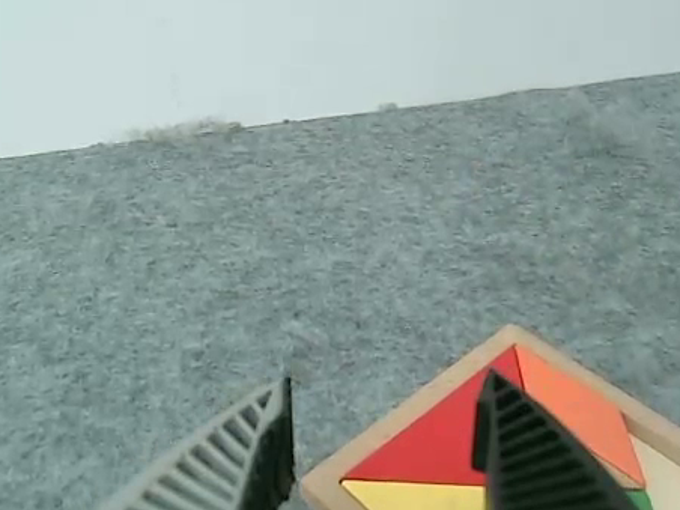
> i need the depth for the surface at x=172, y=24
39.7 cm
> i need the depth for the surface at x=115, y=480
23.2 cm
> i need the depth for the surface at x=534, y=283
31.3 cm
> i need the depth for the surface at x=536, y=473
10.1 cm
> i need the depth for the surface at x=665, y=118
44.5 cm
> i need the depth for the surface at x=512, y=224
35.1 cm
